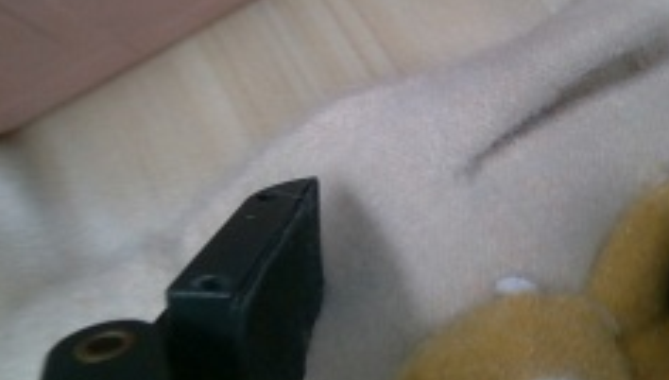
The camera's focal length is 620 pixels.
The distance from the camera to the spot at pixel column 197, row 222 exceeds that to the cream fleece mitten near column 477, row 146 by 22 mm.
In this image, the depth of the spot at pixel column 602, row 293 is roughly 92 mm.
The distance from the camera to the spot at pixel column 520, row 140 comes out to 104 mm.
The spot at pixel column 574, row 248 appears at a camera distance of 95 mm.
